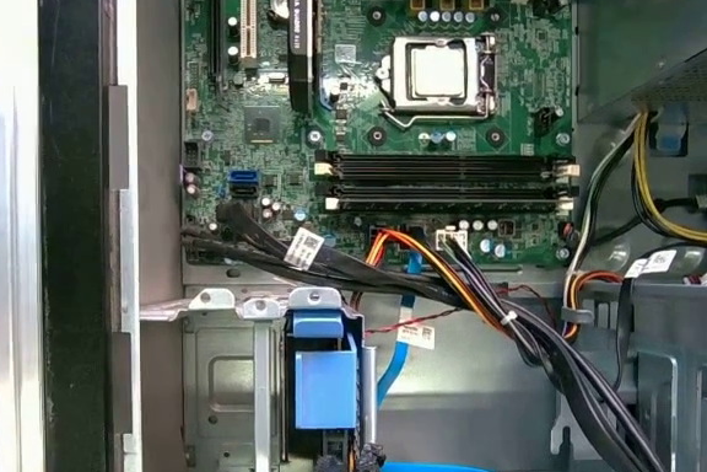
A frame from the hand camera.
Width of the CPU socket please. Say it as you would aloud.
Five centimetres
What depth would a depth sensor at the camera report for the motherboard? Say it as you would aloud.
Thirty centimetres
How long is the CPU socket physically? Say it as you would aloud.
Seven centimetres
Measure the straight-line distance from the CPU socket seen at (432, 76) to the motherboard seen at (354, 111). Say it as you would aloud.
Five centimetres
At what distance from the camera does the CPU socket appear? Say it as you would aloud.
Thirty centimetres
